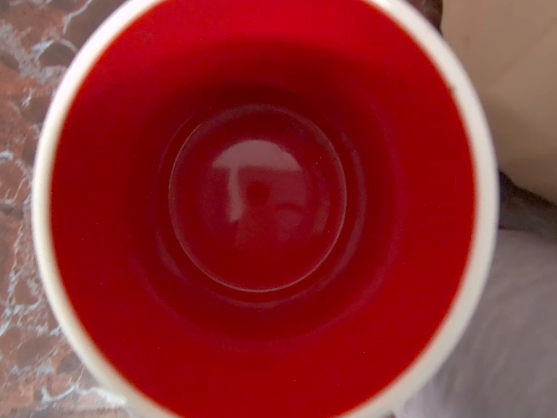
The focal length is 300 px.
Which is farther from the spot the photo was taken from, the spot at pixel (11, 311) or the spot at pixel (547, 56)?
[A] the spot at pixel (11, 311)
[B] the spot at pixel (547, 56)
A
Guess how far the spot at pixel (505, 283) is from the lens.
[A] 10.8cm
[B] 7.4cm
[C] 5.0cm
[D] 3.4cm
A
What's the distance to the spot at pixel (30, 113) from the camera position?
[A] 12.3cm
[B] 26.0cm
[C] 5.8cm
A
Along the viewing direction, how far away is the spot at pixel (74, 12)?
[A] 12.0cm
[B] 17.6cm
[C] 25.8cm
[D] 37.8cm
A
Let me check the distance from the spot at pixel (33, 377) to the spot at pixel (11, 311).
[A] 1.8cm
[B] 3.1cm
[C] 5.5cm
B
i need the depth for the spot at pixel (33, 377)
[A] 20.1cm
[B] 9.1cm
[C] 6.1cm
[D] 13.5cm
D
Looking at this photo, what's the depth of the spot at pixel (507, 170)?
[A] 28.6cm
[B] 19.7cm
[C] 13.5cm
C
